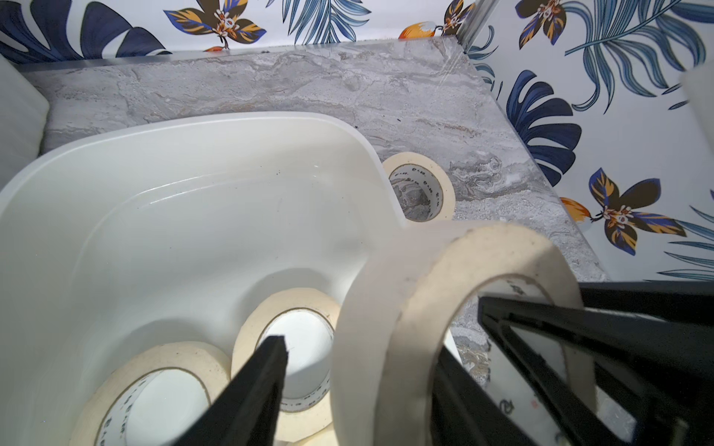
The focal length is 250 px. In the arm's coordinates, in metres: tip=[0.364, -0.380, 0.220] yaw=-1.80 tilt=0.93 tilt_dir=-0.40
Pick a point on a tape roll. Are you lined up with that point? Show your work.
Tape roll: pixel (306, 412)
Where the gripper would land if lowered straight down: (311, 340)
Gap right in the picture ≈ -0.003 m
Gap up in the picture ≈ -0.053 m
Picture right, in the arm's axes = (cos(yaw), sin(yaw)) = (cos(-1.80), sin(-1.80)) = (-0.227, -0.974)
Picture up, in the arm's axes = (-sin(yaw), cos(yaw)) = (0.974, -0.227)
Move = gap right × picture right + gap up × picture up = -0.003 × (-0.227, -0.974) + (-0.053) × (0.974, -0.227) = (-0.051, 0.015) m
New position = tip + move = (0.364, -0.380) + (-0.051, 0.015) = (0.313, -0.365) m
Distance to move = √((-0.051)² + 0.015²) = 0.053 m
Lined up (within 0.02 m)? 0.053 ≥ 0.02, so no
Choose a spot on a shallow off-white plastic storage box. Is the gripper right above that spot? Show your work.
Shallow off-white plastic storage box: pixel (160, 223)
Where the gripper would land if lowered straight down: (311, 340)
Gap right in the picture ≈ -0.179 m
Gap up in the picture ≈ 0.113 m
Picture right, in the arm's axes = (cos(yaw), sin(yaw)) = (cos(-1.80), sin(-1.80)) = (-0.227, -0.974)
Picture up, in the arm's axes = (-sin(yaw), cos(yaw)) = (0.974, -0.227)
Move = gap right × picture right + gap up × picture up = -0.179 × (-0.227, -0.974) + 0.113 × (0.974, -0.227) = (0.151, 0.149) m
New position = tip + move = (0.364, -0.380) + (0.151, 0.149) = (0.515, -0.231) m
Distance to move = √(0.151² + 0.149²) = 0.212 m
Lined up (within 0.02 m)? 0.212 ≥ 0.02, so no
